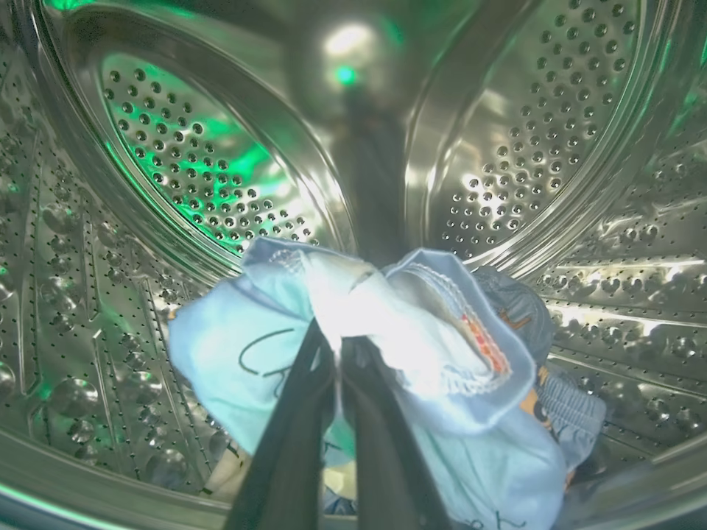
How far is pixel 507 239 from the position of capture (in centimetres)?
34.1

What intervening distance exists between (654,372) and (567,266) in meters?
0.11

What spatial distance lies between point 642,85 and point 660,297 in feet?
0.52

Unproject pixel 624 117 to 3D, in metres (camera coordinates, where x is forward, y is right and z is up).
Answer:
(0.276, 0.213, 0.116)

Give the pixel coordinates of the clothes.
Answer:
(230, 338)

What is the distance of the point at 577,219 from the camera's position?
0.31 m

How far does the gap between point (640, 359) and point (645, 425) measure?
0.04 m

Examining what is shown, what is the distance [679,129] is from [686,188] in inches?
1.79

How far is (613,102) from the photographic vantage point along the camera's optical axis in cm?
27.2

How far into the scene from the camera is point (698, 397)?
0.665 ft

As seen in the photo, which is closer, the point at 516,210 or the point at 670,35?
the point at 670,35

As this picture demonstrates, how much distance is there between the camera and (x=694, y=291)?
22.5 centimetres

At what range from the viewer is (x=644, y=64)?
253mm

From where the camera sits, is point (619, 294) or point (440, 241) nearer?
point (619, 294)

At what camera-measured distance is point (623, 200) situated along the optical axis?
0.29 metres

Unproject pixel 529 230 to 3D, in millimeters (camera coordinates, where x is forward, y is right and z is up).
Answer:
(335, 165, 32)

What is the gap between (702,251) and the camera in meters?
0.23
